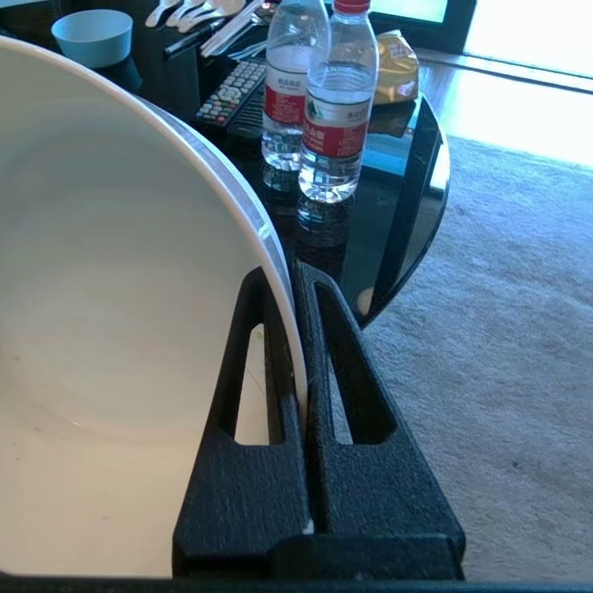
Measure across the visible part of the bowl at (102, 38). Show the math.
Real size: about 10.7 cm
Endpoints: (54, 38), (130, 38)
Apparent size = 130 - 54 = 76 px
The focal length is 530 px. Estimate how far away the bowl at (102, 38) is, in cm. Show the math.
Depth = focal length * real size / apparent size = 530 * 10.7 / 76 = 74.6 cm
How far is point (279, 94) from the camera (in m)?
0.538
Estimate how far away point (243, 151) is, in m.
0.639
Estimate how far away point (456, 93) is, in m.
1.610
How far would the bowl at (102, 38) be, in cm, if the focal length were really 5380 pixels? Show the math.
Depth = focal length * real size / apparent size = 5380 * 10.7 / 76 = 757.4 cm
